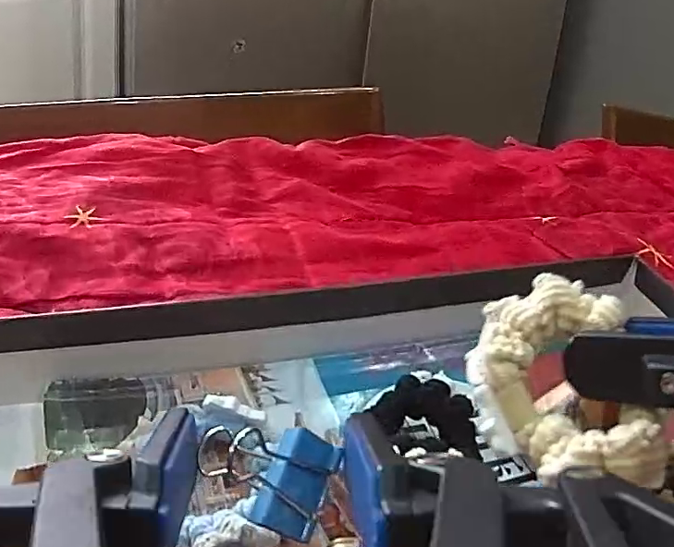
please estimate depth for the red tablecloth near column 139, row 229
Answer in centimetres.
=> 35.0
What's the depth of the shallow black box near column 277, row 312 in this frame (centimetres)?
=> 26.4
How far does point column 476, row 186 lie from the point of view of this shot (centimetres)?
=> 45.3
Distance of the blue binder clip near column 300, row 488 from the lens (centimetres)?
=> 14.1
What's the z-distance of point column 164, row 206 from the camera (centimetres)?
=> 37.4
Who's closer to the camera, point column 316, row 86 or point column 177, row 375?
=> point column 177, row 375
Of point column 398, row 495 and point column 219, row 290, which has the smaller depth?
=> point column 398, row 495
